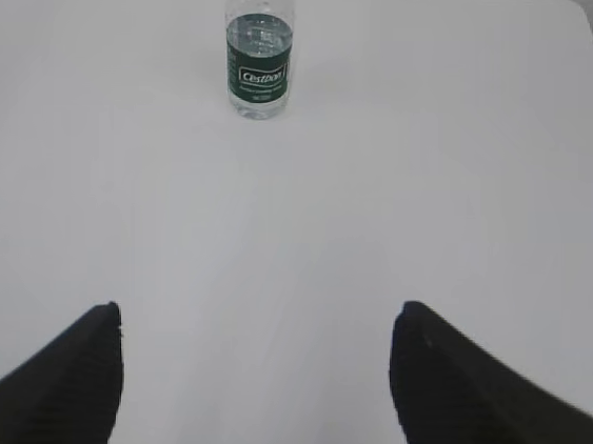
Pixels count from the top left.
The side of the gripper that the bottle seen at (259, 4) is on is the right.
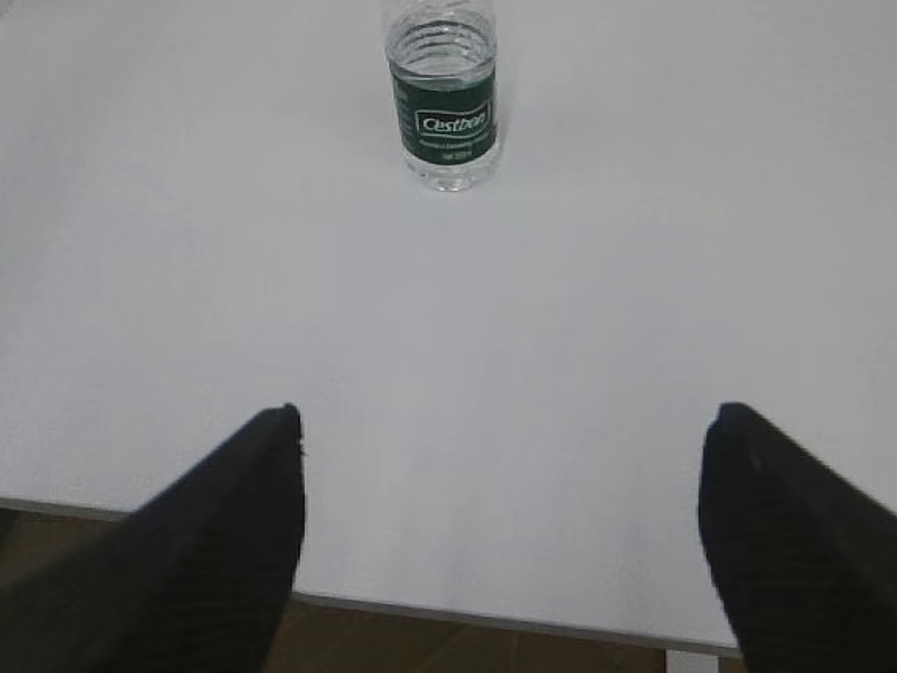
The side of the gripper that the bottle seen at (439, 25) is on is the left.
